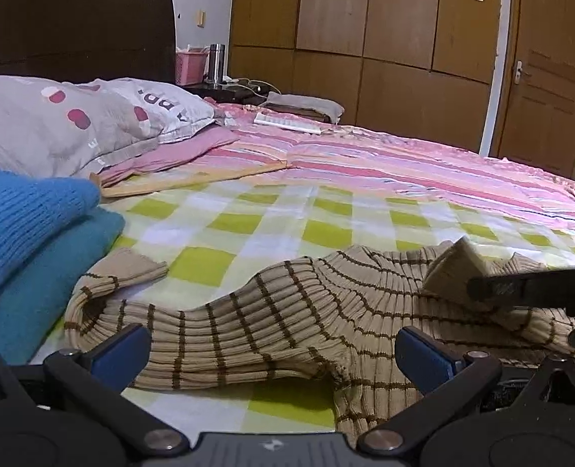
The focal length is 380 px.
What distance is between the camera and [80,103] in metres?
0.494

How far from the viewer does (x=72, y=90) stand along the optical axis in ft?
1.627

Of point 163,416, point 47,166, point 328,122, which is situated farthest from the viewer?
point 328,122

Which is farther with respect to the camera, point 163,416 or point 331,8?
point 331,8

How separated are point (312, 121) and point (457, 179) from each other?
629 mm

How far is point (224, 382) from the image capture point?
0.736ft

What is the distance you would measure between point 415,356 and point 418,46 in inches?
92.47

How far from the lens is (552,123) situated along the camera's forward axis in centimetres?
241.7

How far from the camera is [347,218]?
0.506 metres

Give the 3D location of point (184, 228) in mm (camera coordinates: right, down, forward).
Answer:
(-119, -6, 425)

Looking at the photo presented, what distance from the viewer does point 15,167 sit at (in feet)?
1.223

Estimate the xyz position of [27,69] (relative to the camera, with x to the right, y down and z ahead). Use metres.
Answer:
(-0.621, -0.400, 0.678)

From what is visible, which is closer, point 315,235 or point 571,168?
point 315,235

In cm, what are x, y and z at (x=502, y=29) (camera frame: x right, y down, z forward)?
(167.2, -157.5, 222.6)

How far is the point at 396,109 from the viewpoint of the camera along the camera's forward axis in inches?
86.02

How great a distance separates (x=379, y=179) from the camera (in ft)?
2.391

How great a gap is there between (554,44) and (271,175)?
9.792 feet

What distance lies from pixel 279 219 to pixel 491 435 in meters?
0.420

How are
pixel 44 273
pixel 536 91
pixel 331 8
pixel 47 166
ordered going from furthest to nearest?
pixel 536 91, pixel 331 8, pixel 47 166, pixel 44 273

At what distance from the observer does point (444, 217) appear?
1.806ft

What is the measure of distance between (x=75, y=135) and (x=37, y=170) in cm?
8.8

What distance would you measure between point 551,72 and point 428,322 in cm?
313.2

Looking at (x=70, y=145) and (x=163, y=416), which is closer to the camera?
(x=163, y=416)
